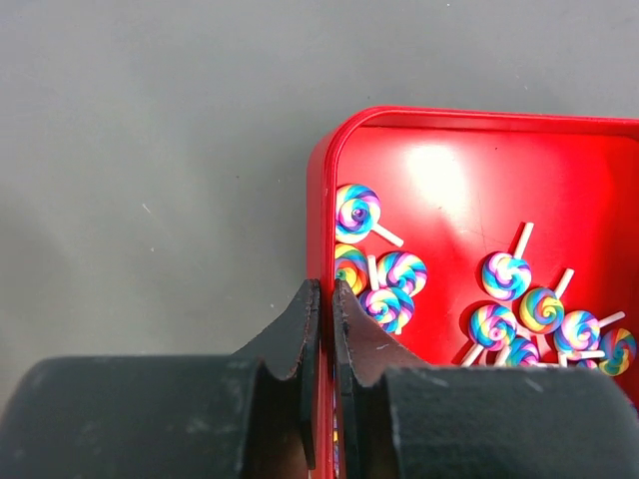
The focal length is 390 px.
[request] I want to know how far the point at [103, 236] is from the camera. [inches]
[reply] around 8 inches
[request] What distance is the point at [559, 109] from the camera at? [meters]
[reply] around 0.24 meters
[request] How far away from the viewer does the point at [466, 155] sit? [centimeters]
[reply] around 20 centimeters
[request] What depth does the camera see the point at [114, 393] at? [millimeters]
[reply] around 32 millimeters
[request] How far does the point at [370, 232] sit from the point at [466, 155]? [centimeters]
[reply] around 6 centimeters
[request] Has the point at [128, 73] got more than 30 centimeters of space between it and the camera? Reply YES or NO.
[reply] NO
